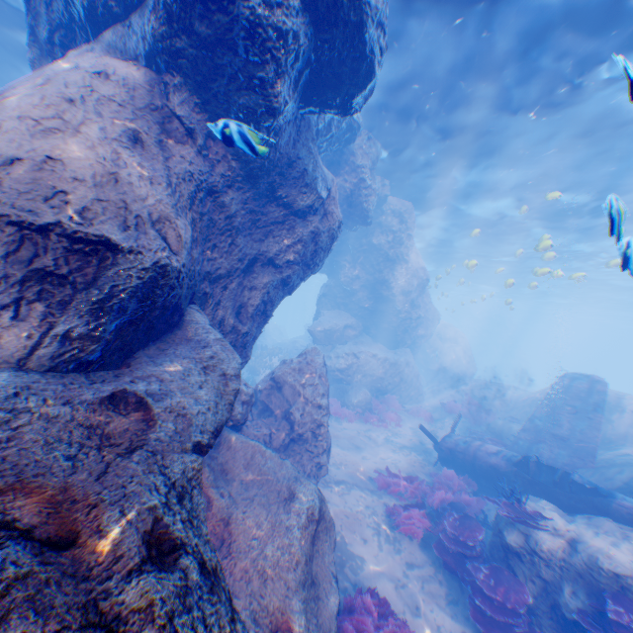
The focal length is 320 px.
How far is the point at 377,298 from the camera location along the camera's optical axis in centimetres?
2072

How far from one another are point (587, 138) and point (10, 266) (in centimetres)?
1705

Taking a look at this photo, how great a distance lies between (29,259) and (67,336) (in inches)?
35.1

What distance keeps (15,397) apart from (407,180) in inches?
711

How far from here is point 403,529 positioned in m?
8.65

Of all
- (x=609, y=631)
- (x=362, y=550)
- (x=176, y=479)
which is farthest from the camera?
(x=362, y=550)

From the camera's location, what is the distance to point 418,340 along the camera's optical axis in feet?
79.3

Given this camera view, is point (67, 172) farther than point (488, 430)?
No

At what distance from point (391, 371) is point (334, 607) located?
47.9 feet

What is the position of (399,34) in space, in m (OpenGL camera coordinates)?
(2.31, 7.90, -8.86)

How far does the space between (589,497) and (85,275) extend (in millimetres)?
12375

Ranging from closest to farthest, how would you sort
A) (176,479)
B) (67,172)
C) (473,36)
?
(176,479), (67,172), (473,36)

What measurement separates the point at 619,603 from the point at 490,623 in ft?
7.64

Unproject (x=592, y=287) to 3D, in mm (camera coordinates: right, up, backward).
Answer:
(30215, 3189, -34594)

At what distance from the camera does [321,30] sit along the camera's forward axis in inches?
201

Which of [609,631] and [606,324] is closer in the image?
[609,631]

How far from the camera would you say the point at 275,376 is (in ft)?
32.8

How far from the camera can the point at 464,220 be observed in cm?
2127

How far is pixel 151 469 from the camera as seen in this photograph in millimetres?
2738

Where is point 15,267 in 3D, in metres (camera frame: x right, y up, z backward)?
(-3.06, 0.50, -3.21)

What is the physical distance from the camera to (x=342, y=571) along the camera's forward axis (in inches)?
284

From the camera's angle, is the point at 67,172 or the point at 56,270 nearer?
the point at 56,270

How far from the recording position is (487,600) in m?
6.59
